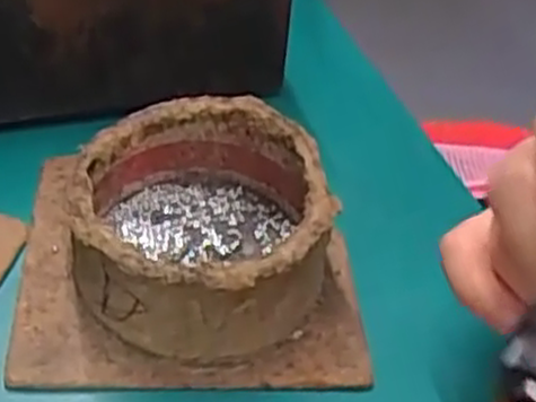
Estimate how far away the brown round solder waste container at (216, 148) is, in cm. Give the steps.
Opposite edges: (68, 208), (339, 208)
Real size ~ 8.8 cm
Apparent size = 339 - 68 = 271 px
Focal length ~ 850 px
Distance = focal length * real size / apparent size = 850 * 8.8 / 271 = 27.6 cm
